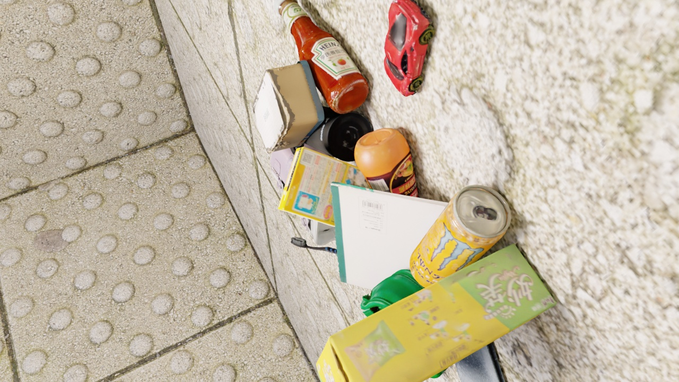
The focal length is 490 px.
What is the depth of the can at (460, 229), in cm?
50.5
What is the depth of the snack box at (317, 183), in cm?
65.4
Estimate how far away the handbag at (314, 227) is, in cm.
91.0
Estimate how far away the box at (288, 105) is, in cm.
68.0
